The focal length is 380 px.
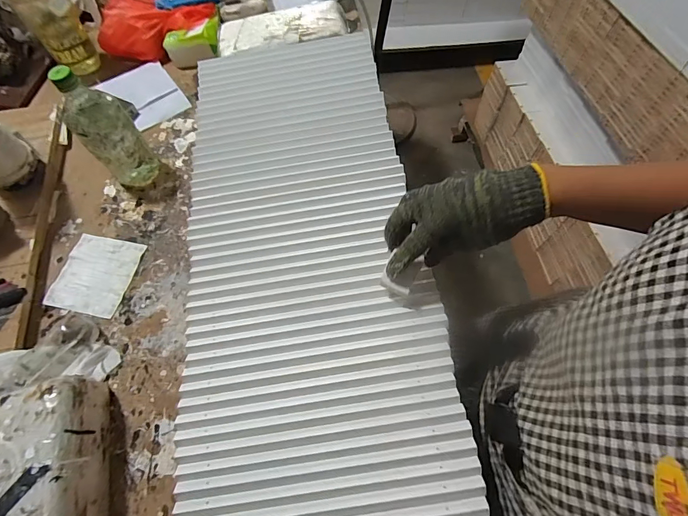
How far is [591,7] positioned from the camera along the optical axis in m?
0.941

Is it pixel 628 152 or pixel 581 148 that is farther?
pixel 581 148

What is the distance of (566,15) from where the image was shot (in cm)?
103.1

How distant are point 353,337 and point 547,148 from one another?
3.447ft

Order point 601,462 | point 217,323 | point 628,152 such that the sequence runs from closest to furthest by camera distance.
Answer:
point 601,462, point 217,323, point 628,152

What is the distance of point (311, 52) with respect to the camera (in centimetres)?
65.6

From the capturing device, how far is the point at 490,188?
0.363 m

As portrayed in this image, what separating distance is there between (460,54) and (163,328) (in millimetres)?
1846

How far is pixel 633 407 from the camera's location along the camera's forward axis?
0.688 ft

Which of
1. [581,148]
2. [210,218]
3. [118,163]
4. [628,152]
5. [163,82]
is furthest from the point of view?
[581,148]

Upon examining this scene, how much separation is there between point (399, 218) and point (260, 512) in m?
0.317

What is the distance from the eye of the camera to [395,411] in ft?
1.265

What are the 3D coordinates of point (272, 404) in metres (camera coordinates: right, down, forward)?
(-0.076, 0.155, 0.402)

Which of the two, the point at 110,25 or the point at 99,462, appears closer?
the point at 99,462

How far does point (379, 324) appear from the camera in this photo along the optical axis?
0.429 m

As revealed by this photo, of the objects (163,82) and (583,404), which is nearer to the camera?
(583,404)

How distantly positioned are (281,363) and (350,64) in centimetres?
49.0

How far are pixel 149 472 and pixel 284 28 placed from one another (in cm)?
73.2

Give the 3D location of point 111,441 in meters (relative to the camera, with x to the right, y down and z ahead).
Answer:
(-0.301, 0.238, 0.492)

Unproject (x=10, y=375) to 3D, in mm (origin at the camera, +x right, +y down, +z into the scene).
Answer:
(-452, 160, 516)

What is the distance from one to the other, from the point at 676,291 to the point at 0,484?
1.998 feet

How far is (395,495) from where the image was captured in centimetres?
35.4

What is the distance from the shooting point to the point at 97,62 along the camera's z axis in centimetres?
86.8
